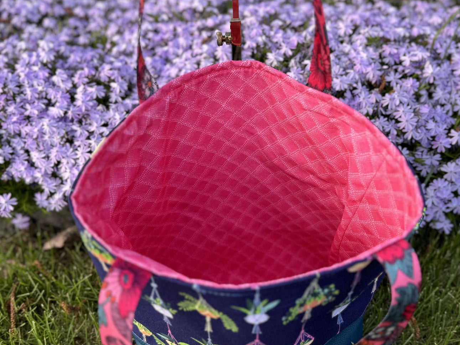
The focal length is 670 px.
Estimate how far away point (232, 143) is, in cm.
71.4
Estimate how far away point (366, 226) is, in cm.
68.6
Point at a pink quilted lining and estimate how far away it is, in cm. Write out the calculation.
Position in the image: (244, 181)
Edge pixels: (79, 179), (417, 184)
Size in the image = √((417 - 79)² + (184 - 179)²) = 338 px
Physical size ≈ 35.4 cm
Distance = focal length · physical size / size in the image = 670 · 35.4 / 338 = 70.2 cm
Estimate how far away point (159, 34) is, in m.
0.902
